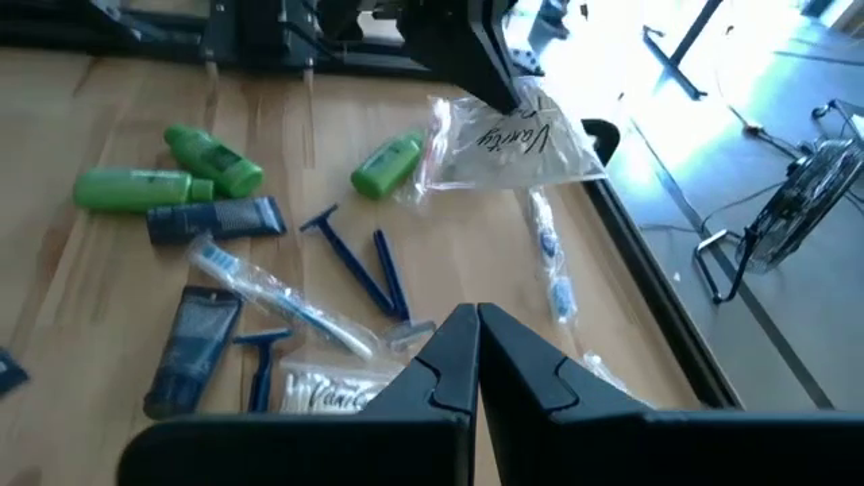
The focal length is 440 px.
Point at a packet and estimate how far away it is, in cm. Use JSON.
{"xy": [506, 135], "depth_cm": 25.9}
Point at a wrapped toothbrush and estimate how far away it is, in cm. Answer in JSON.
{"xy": [277, 300], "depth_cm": 33.7}
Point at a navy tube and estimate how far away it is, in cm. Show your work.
Position in the image: (216, 220)
Edges: (214, 203), (217, 240)
Size in pixels = sqrt((217 - 214)^2 + (240 - 203)^2) = 37 px
Physical size ≈ 3.2 cm
Depth = focal length * physical size / size in pixels = 440 * 3.2 / 37 = 38.1 cm
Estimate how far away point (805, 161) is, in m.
1.50
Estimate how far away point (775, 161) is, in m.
2.45
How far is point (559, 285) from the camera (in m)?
0.40
